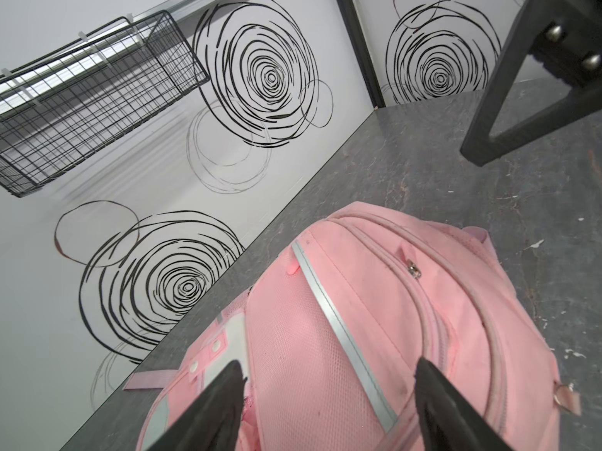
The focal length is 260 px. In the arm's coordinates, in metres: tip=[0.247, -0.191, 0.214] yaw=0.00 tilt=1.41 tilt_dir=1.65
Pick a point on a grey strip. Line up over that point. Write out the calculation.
Grey strip: at (386, 414)
Going straight down, the gripper lands at: (396, 443)
Gap right in the picture ≈ -0.003 m
Gap up in the picture ≈ 0.013 m
Picture right, in the arm's axes = (cos(yaw), sin(yaw)) = (cos(0.00), sin(0.00)) = (1.000, 0.000)
Picture up, in the arm's axes = (-sin(yaw), cos(yaw)) = (0.000, 1.000)
Move = gap right * picture right + gap up * picture up = -0.003 * (1.000, 0.000) + 0.013 * (0.000, 1.000) = (-0.003, 0.013) m
Target = tip + move = (0.247, -0.191) + (-0.003, 0.013) = (0.244, -0.178) m
Length of the move = sqrt((-0.003)^2 + 0.013^2) = 0.013 m
Lined up already (within 0.02 m)? 0.013 < 0.02, so yes
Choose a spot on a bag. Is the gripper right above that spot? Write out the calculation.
Bag: at (386, 289)
Going straight down, the gripper lands at: (396, 443)
Gap right in the picture ≈ 0.014 m, after correcting for the viewing angle (in raw pixels, the point is left of the landing spot)
Gap up in the picture ≈ 0.087 m
Picture right, in the arm's axes = (cos(yaw), sin(yaw)) = (cos(0.00), sin(0.00)) = (1.000, 0.000)
Picture up, in the arm's axes = (-sin(yaw), cos(yaw)) = (0.000, 1.000)
Move = gap right * picture right + gap up * picture up = 0.014 * (1.000, 0.000) + 0.087 * (0.000, 1.000) = (0.014, 0.087) m
Target = tip + move = (0.247, -0.191) + (0.014, 0.087) = (0.261, -0.104) m
Length of the move = sqrt(0.014^2 + 0.087^2) = 0.088 m
Lined up (within 0.02 m)? 0.088 >= 0.02, so no
